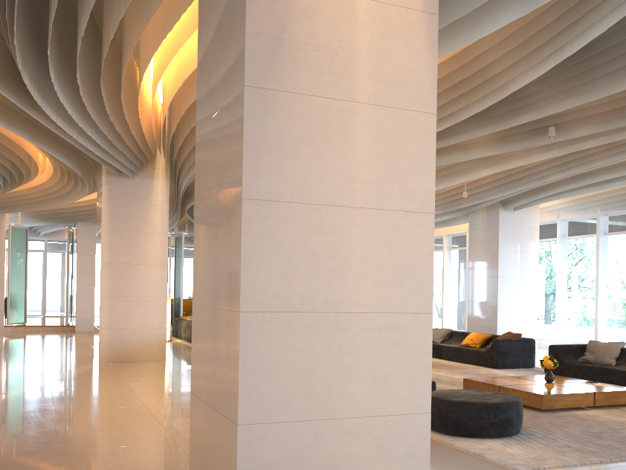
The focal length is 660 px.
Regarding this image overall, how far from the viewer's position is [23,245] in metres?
21.8

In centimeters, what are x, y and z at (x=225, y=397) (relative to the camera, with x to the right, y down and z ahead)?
(-51, 95, 382)

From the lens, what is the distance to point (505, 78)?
6941 mm

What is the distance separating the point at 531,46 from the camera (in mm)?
6281

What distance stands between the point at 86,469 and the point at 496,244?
42.5 ft

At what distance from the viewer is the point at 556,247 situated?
58.8 feet

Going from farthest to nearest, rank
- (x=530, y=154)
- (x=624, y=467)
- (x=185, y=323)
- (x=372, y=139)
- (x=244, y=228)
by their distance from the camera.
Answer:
1. (x=185, y=323)
2. (x=530, y=154)
3. (x=624, y=467)
4. (x=372, y=139)
5. (x=244, y=228)

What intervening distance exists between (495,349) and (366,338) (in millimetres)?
9019

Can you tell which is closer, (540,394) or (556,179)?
(540,394)

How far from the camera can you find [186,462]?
5.14m

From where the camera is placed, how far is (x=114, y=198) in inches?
501

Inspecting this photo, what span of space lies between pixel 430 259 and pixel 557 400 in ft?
14.7

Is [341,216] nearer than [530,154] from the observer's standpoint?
Yes

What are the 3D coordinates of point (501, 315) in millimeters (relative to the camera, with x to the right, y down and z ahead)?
(4615, 1971, 15931)

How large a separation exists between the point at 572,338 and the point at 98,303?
11.9 m

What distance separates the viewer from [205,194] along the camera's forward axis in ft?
14.8

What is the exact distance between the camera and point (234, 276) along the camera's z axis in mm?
3751

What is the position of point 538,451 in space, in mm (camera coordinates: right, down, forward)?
(1984, 1894, 5612)

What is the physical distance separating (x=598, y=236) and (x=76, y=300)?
15.7 meters

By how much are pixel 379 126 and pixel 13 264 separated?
19.9m

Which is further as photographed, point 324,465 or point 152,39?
point 152,39

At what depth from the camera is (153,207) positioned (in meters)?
13.0

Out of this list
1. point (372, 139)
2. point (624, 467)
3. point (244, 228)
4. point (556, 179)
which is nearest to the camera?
point (244, 228)
